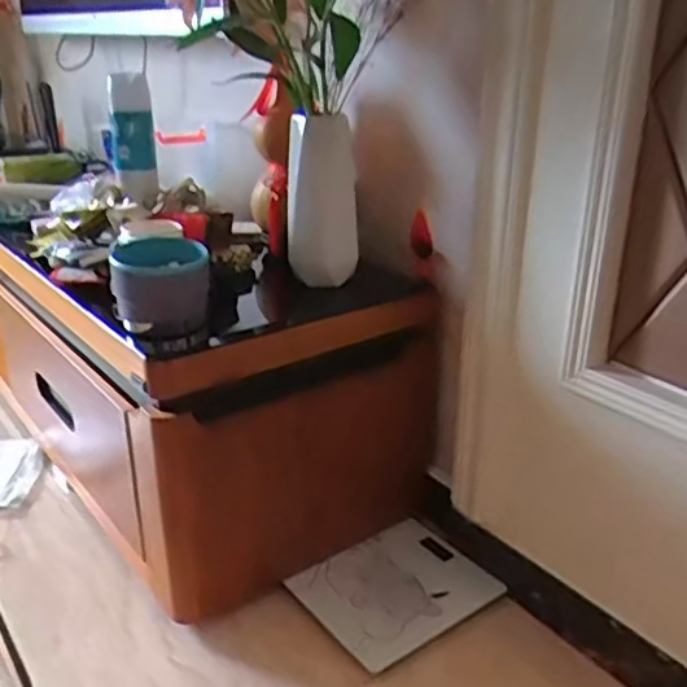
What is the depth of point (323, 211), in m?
0.976
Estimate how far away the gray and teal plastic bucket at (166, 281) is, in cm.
92.8
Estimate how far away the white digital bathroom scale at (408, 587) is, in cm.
108.3
